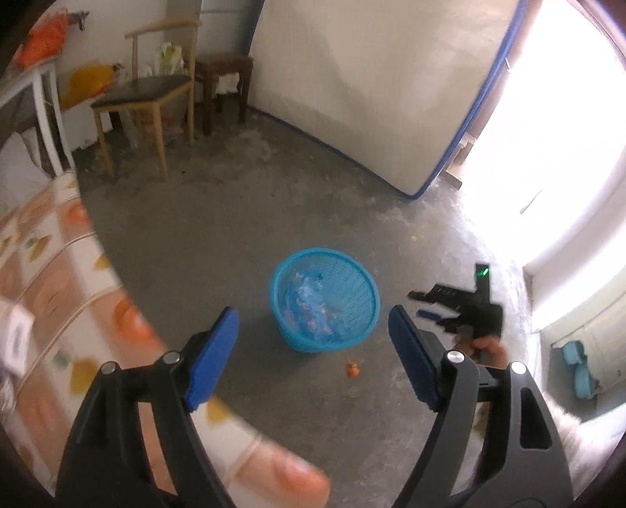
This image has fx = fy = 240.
Operator: Give me the range from the camera to the spot at pixel column 252, row 344.
Robot: From where the picture was taken, the spot at pixel column 252, row 344 is about 24.0 in away.
Operator: Which would the camera see as farther away: the spot at pixel column 478, row 99 or the spot at pixel column 515, row 298?
Robot: Depth comparison of the spot at pixel column 478, row 99 and the spot at pixel column 515, row 298: the farther is the spot at pixel column 515, row 298.
Operator: between the spot at pixel column 372, row 146 and the spot at pixel column 153, row 101 which is further from camera
Robot: Between the spot at pixel column 372, row 146 and the spot at pixel column 153, row 101, the more distant from the lens is the spot at pixel column 372, row 146.
Operator: How far away from the viewer does the spot at pixel column 492, row 105 sit?
Robot: Measured from the camera, the spot at pixel column 492, row 105 is 54.0 in away.
Operator: Find the depth of the spot at pixel column 337, row 172.
Robot: The depth at the spot at pixel column 337, row 172 is 47.0 in.
Operator: Please compute the straight-line distance between the spot at pixel column 478, row 99 and the spot at pixel column 492, row 105.
Robot: The actual distance between the spot at pixel column 478, row 99 and the spot at pixel column 492, row 105 is close to 47.1 in.
Operator: Give the 3D distance separating the spot at pixel column 372, row 146 and the spot at pixel column 153, row 101.
Robot: The straight-line distance between the spot at pixel column 372, row 146 and the spot at pixel column 153, row 101 is 41.7 in.
